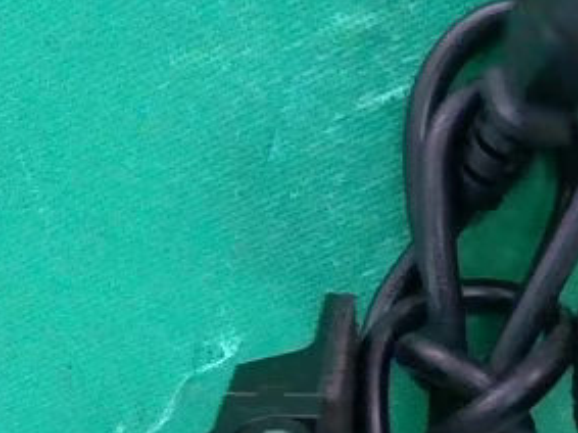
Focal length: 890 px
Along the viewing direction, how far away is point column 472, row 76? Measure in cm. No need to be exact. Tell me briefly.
Close to 16 cm.

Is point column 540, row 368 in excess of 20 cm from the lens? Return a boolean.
false

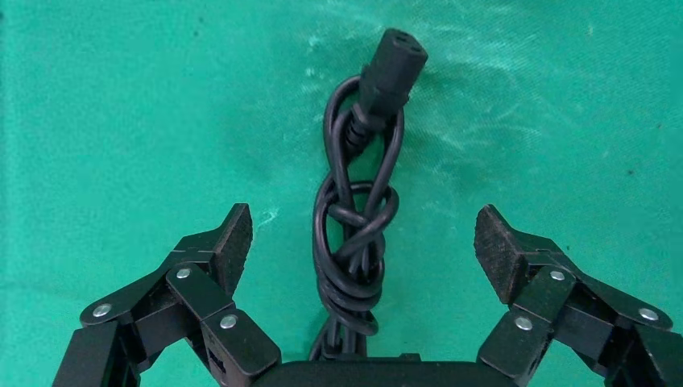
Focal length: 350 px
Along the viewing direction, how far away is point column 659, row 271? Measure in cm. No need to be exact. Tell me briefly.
Close to 19 cm.

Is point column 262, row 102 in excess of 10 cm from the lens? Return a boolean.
true

